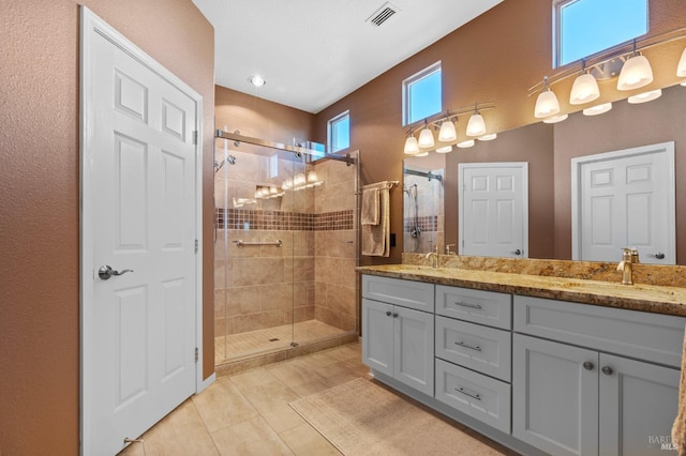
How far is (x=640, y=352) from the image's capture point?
1.21 m

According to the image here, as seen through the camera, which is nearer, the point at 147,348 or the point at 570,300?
the point at 570,300

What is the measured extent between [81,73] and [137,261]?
0.95 metres

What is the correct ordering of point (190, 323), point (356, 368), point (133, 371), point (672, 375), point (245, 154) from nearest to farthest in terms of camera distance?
point (672, 375), point (133, 371), point (190, 323), point (356, 368), point (245, 154)

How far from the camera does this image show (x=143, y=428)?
1795mm

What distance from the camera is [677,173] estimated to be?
155cm

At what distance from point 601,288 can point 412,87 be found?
7.87 ft

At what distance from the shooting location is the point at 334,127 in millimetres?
4152

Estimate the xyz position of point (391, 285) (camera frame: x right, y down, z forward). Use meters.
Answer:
(0.35, 0.41, 2.27)

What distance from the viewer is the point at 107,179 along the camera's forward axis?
1593 mm

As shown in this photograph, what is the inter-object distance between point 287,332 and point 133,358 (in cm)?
192

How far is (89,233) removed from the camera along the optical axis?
1.49m

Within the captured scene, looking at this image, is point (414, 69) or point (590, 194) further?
point (414, 69)

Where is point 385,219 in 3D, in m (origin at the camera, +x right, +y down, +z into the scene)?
(0.42, -0.08, 3.14)

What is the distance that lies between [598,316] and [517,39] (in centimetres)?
193

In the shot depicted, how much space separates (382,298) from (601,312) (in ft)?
4.28

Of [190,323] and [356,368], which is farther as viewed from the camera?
[356,368]

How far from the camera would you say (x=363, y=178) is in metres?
3.54

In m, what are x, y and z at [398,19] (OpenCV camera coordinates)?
(0.43, -1.63, 2.50)

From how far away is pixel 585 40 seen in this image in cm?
200

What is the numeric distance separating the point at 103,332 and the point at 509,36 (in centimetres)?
310

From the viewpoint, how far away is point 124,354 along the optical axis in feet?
5.56

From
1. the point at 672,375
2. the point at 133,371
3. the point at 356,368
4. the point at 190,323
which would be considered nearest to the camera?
the point at 672,375
